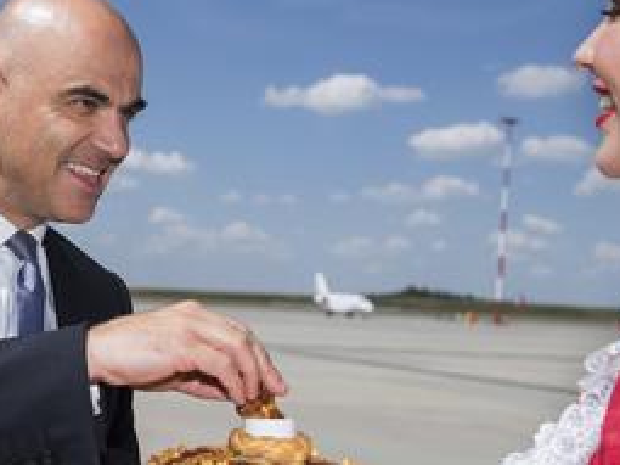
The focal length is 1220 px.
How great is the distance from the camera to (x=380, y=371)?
26.4 metres

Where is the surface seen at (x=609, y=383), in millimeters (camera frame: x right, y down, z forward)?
(435, 221, 1845)

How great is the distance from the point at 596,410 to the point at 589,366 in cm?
14

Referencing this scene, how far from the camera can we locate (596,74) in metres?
1.78

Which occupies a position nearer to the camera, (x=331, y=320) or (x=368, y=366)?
(x=368, y=366)

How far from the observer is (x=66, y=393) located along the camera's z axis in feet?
5.96

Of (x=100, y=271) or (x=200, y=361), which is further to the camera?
(x=100, y=271)

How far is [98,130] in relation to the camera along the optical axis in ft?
7.89

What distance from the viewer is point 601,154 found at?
1803mm

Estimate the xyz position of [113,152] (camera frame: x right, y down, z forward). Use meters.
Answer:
(-0.39, -0.16, 2.41)

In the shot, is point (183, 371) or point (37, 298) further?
point (37, 298)

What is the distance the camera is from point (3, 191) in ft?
8.15

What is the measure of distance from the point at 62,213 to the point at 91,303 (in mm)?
346

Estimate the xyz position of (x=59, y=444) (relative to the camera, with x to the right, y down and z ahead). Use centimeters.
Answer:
(-38, 32, 182)

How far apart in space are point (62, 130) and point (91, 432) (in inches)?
30.7

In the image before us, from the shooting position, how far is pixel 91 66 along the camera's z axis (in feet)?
7.88

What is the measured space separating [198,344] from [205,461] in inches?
6.6

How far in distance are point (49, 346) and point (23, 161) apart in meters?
0.70

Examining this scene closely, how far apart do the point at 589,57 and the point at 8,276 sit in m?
1.31

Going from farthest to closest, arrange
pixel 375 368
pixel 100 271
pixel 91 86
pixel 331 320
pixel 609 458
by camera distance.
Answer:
pixel 331 320 → pixel 375 368 → pixel 100 271 → pixel 91 86 → pixel 609 458

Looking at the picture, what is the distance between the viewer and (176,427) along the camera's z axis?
14099mm

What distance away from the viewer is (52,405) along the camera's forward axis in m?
1.81

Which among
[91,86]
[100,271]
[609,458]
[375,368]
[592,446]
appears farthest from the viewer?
[375,368]
